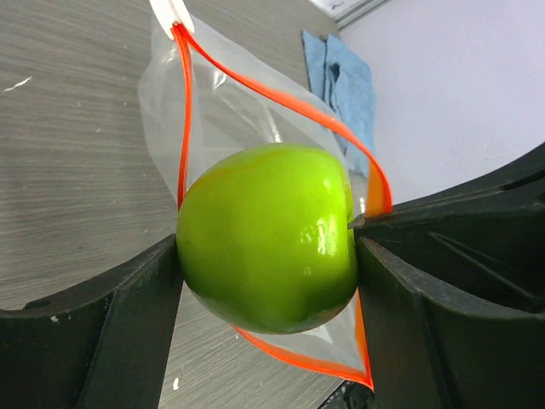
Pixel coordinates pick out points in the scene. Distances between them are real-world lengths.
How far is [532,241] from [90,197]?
0.290m

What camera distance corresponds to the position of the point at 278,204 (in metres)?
0.108

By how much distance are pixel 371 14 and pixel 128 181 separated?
771 mm

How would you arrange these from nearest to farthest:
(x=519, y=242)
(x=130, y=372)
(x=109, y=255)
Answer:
(x=130, y=372)
(x=519, y=242)
(x=109, y=255)

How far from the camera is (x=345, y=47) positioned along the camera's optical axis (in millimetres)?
722

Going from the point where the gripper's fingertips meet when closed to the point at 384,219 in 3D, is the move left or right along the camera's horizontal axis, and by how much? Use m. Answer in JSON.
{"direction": "right", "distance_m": 0.054}

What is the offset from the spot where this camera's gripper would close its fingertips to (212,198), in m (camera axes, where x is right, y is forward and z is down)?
(-0.018, -0.035, -0.020)

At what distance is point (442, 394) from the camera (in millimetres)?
73

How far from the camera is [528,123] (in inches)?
25.06

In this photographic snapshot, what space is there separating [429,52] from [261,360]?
72.6cm

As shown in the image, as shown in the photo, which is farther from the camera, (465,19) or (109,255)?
(465,19)

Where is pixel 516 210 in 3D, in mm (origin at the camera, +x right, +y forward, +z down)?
(97, 131, 2)

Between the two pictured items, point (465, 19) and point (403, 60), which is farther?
point (403, 60)

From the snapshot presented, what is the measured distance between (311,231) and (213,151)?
0.295 metres

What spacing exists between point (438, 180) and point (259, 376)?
1.948 ft

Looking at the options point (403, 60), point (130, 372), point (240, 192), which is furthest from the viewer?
point (403, 60)

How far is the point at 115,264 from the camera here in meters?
0.272

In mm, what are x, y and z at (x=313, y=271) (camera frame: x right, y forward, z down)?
(13, 107, 21)

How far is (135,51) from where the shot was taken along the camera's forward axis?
33.7cm

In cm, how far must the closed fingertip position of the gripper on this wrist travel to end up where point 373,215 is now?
5.3

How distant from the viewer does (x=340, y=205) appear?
116mm

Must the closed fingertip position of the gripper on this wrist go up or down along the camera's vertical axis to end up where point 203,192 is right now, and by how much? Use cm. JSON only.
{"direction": "up", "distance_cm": 2.2}

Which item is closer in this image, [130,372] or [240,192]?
[130,372]

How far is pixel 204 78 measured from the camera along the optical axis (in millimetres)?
388

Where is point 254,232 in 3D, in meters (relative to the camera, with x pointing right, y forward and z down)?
(-0.006, 0.107, 0.008)

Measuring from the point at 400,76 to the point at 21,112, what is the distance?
29.80 inches

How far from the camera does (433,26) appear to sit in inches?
28.56
